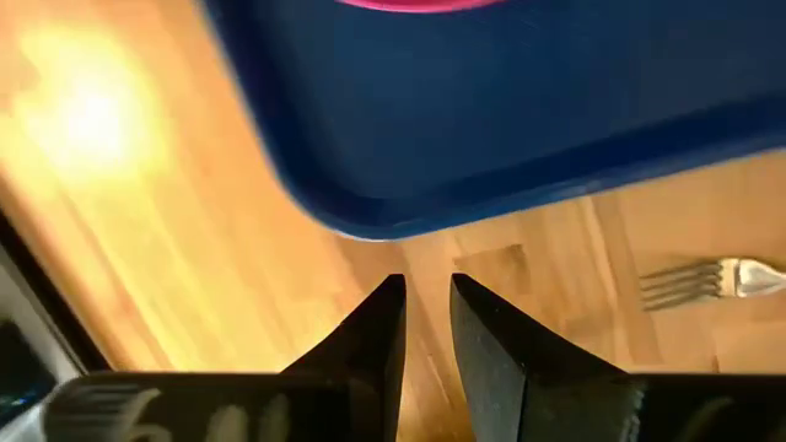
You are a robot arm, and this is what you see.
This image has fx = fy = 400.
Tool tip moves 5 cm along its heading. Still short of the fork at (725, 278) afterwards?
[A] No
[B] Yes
B
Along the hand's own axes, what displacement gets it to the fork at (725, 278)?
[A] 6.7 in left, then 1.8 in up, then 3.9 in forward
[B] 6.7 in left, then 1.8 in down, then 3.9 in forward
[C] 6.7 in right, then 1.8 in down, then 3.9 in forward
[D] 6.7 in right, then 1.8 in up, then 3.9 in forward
C
